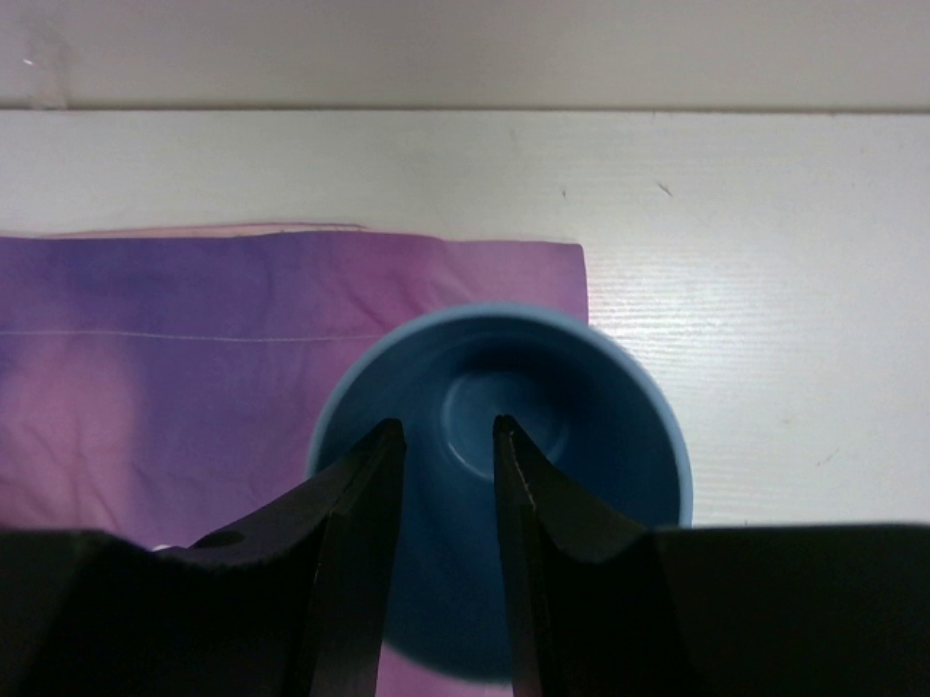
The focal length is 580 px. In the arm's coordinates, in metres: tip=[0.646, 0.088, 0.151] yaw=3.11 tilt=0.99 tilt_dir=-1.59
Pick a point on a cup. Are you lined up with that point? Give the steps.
Cup: at (459, 366)
Where the gripper would land if it went straight down: (461, 423)
Offset right in the image ≈ 0.000 m
Offset up in the image ≈ 0.021 m
Image right, in the arm's axes = (cos(yaw), sin(yaw)) = (cos(3.11), sin(3.11)) = (-1.000, 0.032)
Image up, in the arm's axes = (-sin(yaw), cos(yaw)) = (-0.032, -1.000)
Move = offset right · image right + offset up · image up = 0.000 · (-1.000, 0.032) + 0.021 · (-0.032, -1.000) = (-0.001, -0.021) m
Target = tip + move = (0.646, 0.088) + (-0.001, -0.021) = (0.645, 0.067) m
Length of the move = √((-0.001)² + (-0.021)²) = 0.021 m
Lined up (within 0.02 m)? 0.021 ≥ 0.02, so no
